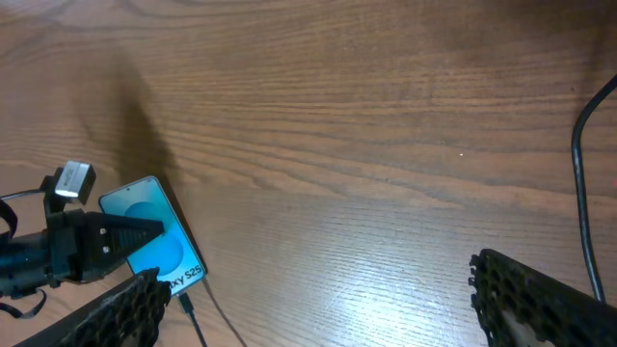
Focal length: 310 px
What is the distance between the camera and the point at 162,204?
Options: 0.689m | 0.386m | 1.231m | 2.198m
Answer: 0.386m
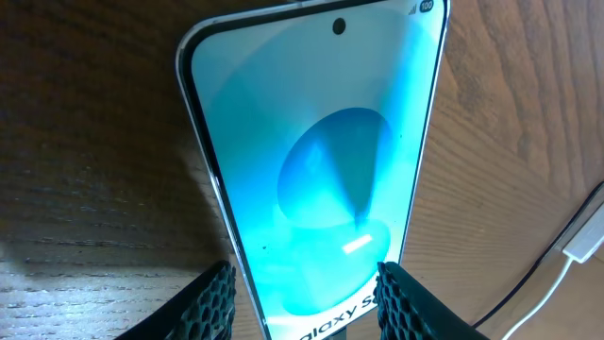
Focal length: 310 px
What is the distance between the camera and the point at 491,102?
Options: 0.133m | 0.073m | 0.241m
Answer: 0.133m
